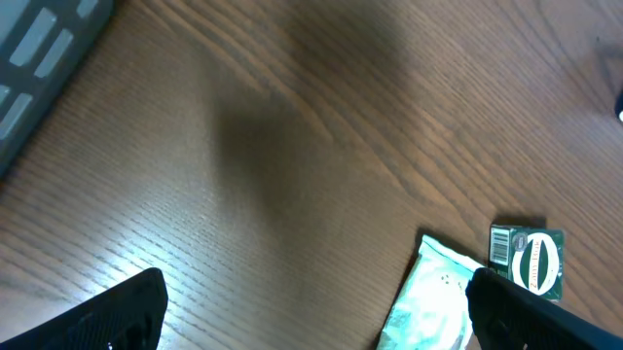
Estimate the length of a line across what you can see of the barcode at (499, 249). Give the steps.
True size ≈ 3.0 cm
Edges: (499, 228), (499, 262)
Apparent size = 262 − 228 = 34 px
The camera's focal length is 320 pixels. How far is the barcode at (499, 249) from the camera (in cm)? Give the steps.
Depth = focal length × true size / apparent size = 320 × 3.0 / 34 = 28.2 cm
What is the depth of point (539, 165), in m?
0.306
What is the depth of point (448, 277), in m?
0.246
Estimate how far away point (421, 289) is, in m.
0.247
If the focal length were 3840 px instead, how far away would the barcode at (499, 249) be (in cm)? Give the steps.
Depth = focal length × true size / apparent size = 3840 × 3.0 / 34 = 338.8 cm
